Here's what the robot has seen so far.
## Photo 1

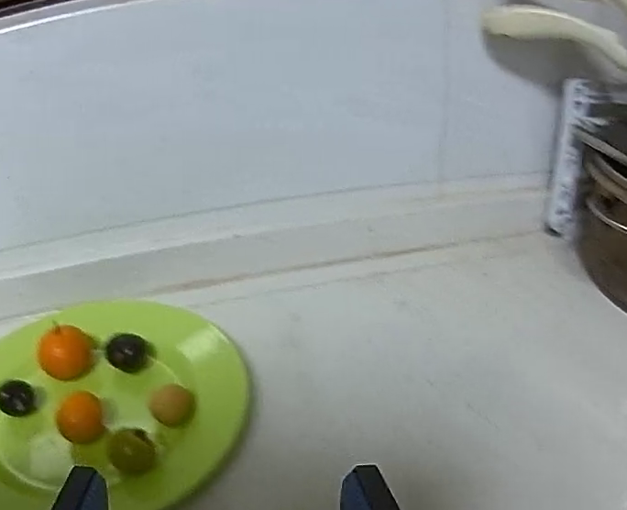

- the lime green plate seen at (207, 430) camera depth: 0.314 m.
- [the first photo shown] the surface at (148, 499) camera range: 0.269 m.
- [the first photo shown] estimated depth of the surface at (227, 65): 0.412 m.
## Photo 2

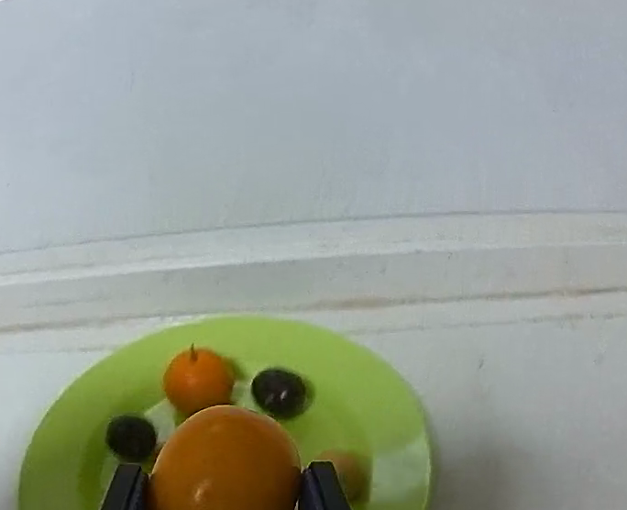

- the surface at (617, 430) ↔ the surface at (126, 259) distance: 0.344 m.
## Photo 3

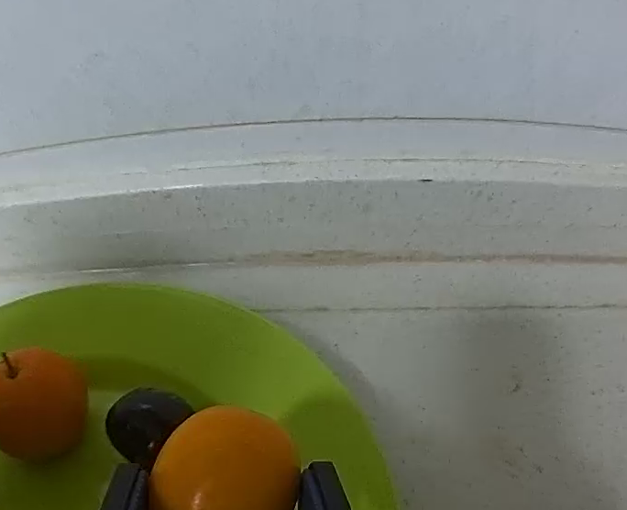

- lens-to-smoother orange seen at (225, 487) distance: 0.102 m.
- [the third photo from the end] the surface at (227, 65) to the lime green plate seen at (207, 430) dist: 0.266 m.
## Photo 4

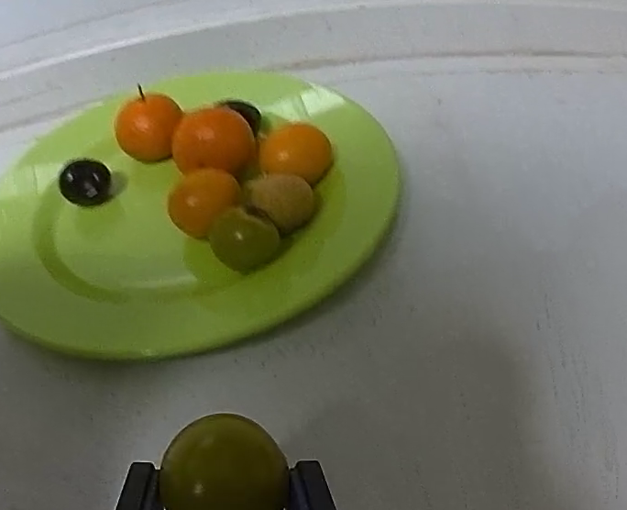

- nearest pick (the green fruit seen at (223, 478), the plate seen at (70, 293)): The green fruit.
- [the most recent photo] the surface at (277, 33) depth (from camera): 0.367 m.
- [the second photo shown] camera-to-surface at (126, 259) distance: 0.384 m.
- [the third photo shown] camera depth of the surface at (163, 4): 0.186 m.
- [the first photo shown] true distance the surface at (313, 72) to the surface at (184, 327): 0.221 m.
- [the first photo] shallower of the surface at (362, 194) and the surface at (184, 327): The surface at (184, 327).
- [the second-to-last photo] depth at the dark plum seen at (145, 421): 0.160 m.
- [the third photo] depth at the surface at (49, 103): 0.210 m.
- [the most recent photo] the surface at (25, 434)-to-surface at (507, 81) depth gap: 0.175 m.
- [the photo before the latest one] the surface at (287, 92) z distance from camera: 0.213 m.
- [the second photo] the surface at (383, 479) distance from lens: 0.259 m.
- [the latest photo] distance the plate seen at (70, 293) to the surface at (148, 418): 0.073 m.
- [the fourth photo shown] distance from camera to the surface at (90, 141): 0.312 m.
